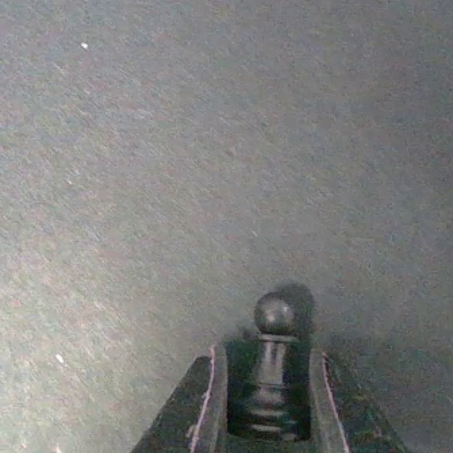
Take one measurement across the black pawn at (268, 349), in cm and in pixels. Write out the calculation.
Real span: about 2.5 cm
Endpoints: (268, 294), (268, 438)
Span in the image = 438 - 294 = 144 px
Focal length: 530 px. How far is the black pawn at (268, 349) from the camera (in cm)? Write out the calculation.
Depth = focal length * real span / span in the image = 530 * 2.5 / 144 = 9.2 cm
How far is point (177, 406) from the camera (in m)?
0.071
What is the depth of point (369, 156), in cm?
10.1
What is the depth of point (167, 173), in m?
0.102
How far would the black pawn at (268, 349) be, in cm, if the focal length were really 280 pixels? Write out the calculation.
Depth = focal length * real span / span in the image = 280 * 2.5 / 144 = 4.9 cm
